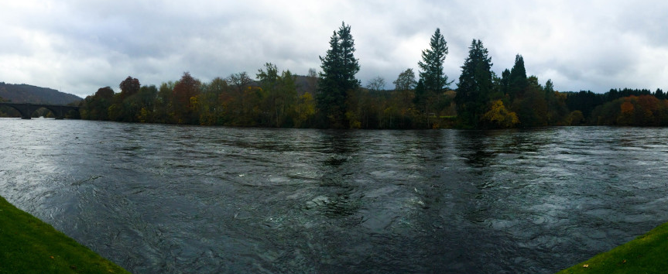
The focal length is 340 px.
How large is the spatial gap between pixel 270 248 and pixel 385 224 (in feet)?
12.9

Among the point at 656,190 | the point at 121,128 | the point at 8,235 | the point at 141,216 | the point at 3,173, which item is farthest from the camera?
the point at 121,128

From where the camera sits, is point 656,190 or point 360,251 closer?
point 360,251

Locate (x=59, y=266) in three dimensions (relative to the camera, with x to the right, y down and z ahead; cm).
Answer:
(-441, 209, 588)

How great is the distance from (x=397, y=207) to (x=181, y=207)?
26.9 feet

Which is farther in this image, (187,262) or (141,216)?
(141,216)

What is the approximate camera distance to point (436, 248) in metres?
9.32

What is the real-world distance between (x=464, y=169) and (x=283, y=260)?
15632 mm

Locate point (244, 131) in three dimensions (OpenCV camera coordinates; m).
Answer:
(-16.90, -1.01, 66.45)

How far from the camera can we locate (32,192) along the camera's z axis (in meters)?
15.4

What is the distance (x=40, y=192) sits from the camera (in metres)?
15.5

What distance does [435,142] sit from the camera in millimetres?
43216

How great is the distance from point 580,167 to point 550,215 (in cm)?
1293

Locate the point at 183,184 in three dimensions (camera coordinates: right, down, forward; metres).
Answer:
(-7.22, 2.28, 17.07)

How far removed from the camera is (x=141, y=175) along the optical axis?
1933cm

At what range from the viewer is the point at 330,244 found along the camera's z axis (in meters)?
9.70

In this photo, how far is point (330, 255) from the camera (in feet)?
29.7

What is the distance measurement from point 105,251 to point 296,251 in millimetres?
4934

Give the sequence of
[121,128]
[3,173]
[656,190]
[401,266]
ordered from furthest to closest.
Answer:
[121,128], [3,173], [656,190], [401,266]

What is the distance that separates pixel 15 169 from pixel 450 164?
26.1 metres

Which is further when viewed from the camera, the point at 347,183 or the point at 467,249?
the point at 347,183

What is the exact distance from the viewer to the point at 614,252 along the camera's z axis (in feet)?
22.1

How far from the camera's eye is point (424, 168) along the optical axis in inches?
863
